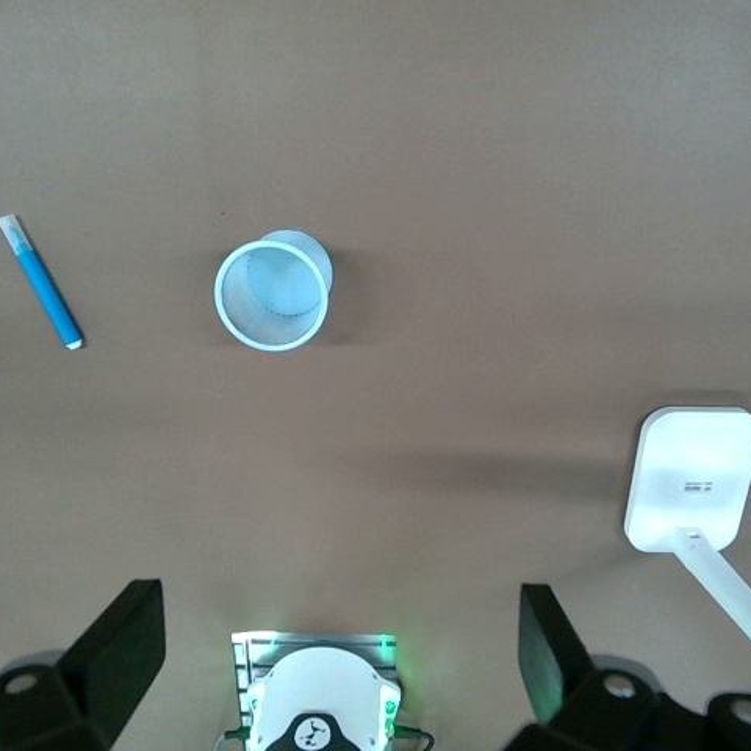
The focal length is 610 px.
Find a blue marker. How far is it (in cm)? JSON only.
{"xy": [11, 227], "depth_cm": 55.3}
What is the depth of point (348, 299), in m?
0.582
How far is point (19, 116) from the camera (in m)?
0.525
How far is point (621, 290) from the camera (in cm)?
57.8
